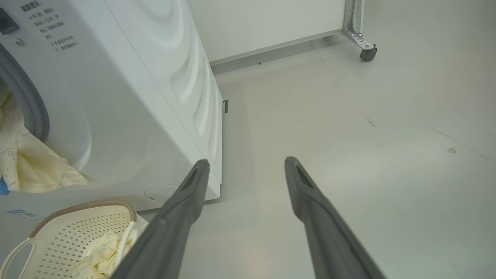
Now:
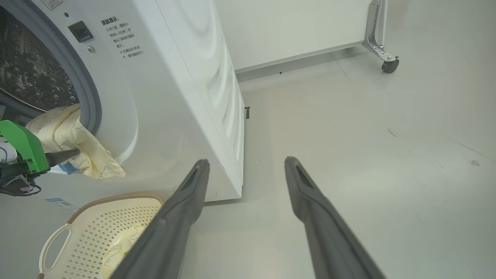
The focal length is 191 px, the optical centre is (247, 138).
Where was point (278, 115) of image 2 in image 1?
[258, 108]
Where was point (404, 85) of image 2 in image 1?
[382, 74]
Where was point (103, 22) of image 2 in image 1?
[23, 8]
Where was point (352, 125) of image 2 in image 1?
[332, 116]
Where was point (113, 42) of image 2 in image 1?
[41, 33]
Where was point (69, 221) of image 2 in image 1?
[31, 235]
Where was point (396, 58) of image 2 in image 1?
[374, 46]
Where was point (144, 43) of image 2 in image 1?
[78, 32]
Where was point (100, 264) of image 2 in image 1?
[71, 277]
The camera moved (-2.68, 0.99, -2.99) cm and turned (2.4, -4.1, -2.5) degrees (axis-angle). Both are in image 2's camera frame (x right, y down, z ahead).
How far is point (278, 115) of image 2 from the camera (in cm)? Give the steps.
Same point in image 1: (258, 108)
Lens distortion: small
With the camera's turn undone = (258, 108) rotated by (-2.4, 4.1, 2.5) degrees = (273, 117)
Shift in x = 273 − 278 = -5 px, too small to triangulate
Depth ≈ 76.0 cm
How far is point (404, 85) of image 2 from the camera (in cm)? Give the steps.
Same point in image 1: (382, 74)
Lens distortion: small
With the camera's turn undone = (382, 74) rotated by (-2.4, 4.1, 2.5) degrees = (404, 86)
Shift in y = 86 − 85 = 1 px, too small to triangulate
Depth ≈ 70.3 cm
